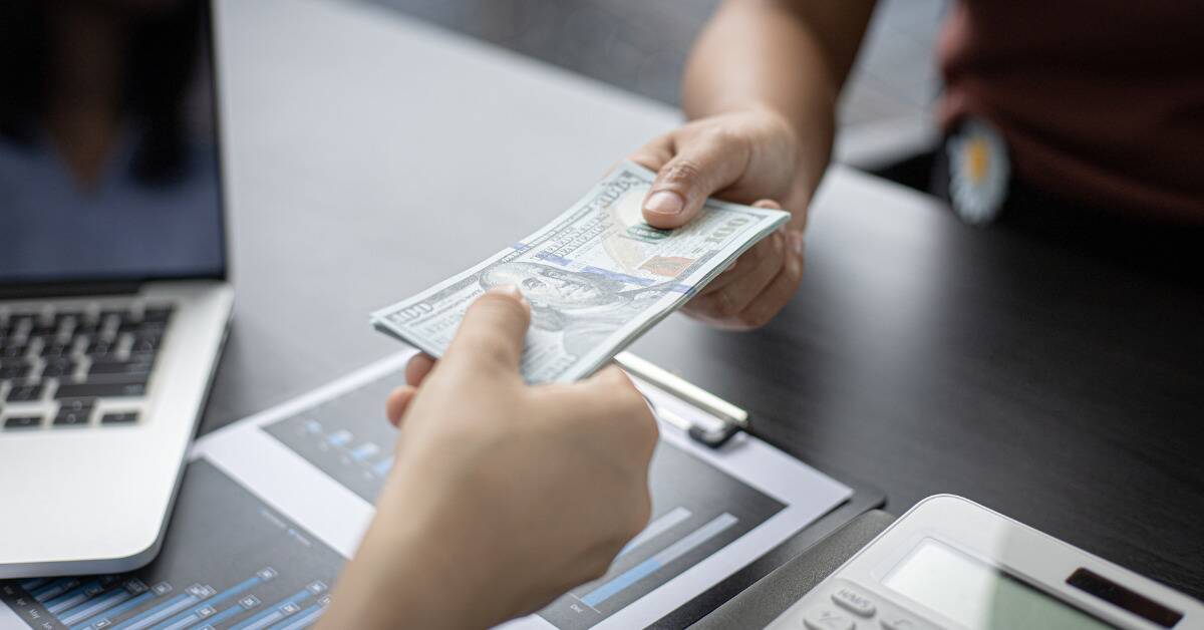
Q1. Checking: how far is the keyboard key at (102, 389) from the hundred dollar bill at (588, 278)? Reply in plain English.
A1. It comes to 200mm.

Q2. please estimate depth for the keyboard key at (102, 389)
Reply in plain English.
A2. 651mm, roughly.

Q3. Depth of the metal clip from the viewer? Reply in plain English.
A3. Its depth is about 678mm.

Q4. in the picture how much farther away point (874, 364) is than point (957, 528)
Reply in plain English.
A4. I'd say 164mm.

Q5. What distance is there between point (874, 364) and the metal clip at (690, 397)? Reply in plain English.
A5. Around 88mm.

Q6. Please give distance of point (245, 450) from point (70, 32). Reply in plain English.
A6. Looks like 192mm.

